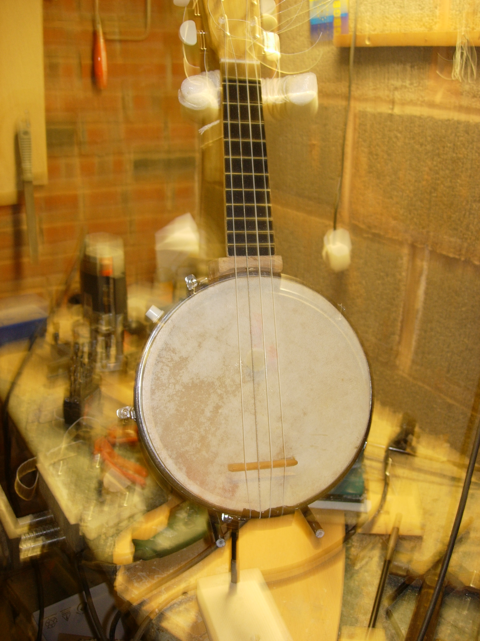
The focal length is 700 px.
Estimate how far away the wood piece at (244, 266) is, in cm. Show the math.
Endpoints: (208, 269), (282, 263)
Real span ≈ 6.6 cm
Span in the image = √((282 - 208)² + (269 - 263)²) = 74 px
Depth = focal length × real span / span in the image = 700 × 6.6 / 74 = 62.4 cm
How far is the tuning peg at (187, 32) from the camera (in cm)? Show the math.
Endpoints: (189, 19), (189, 45)
Real span ≈ 2.3 cm
Span in the image = 45 - 19 = 26 px
Depth = focal length × real span / span in the image = 700 × 2.3 / 26 = 61.9 cm
